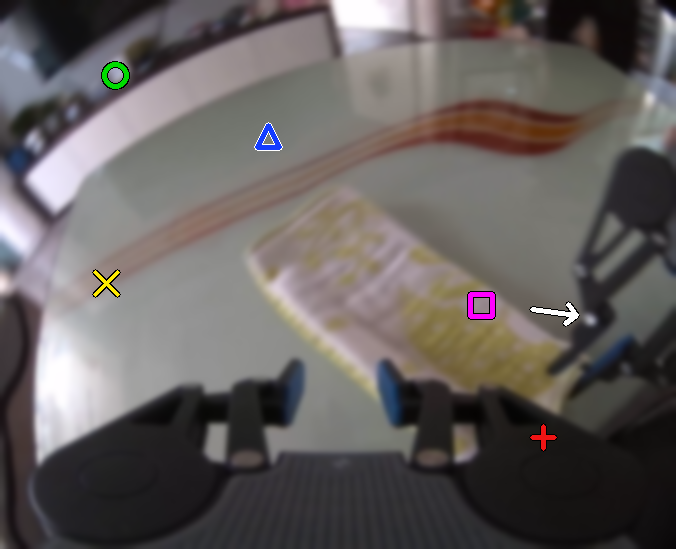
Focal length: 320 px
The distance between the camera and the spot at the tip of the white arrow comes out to 212 millimeters.
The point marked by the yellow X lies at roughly 319 millimeters from the camera.
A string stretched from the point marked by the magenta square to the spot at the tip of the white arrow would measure 111 millimeters.
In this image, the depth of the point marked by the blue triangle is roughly 410 millimeters.
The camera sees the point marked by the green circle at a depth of 1081 millimeters.
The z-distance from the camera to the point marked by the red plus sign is 57 millimeters.
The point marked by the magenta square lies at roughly 194 millimeters from the camera.
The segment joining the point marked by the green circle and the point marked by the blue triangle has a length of 1647 millimeters.
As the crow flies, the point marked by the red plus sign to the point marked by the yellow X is 445 millimeters.
